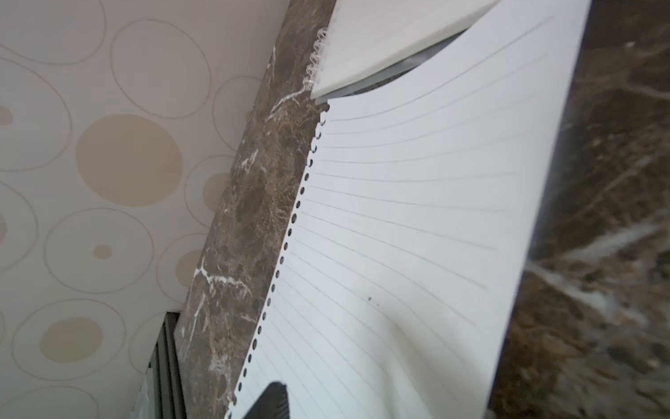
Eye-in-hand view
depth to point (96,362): 414 millimeters
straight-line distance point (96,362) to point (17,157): 248 millimeters
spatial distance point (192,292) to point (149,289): 97 millimeters
